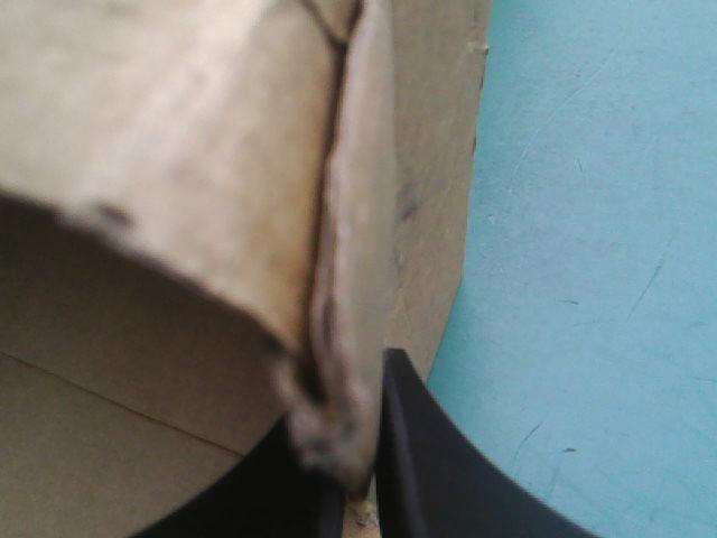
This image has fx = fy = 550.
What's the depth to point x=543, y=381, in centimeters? 20.8 cm
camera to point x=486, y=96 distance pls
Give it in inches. 10.8 in
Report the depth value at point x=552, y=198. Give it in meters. 0.243 m
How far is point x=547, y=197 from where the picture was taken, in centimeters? 24.4 cm
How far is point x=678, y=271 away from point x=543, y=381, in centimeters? 7.1 cm
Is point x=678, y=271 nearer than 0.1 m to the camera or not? no
